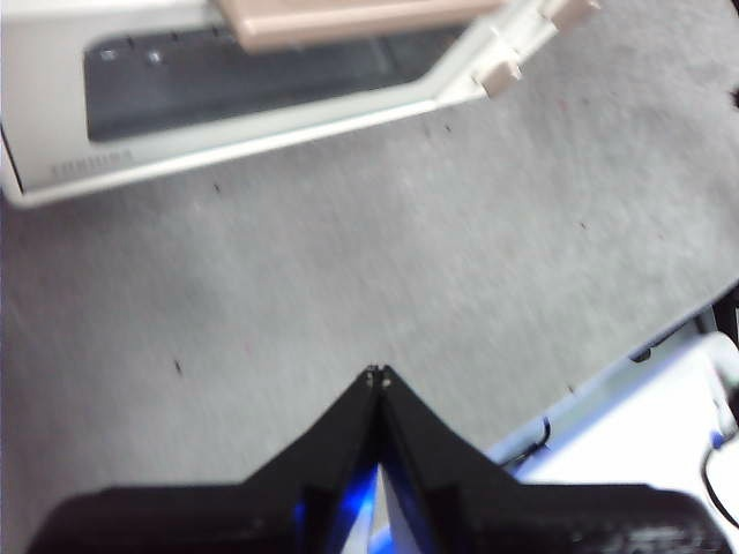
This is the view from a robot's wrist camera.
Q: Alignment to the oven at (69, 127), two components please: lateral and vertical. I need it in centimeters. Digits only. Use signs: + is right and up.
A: -13.9, 5.1
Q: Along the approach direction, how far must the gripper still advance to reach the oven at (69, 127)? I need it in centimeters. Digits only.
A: 14.0
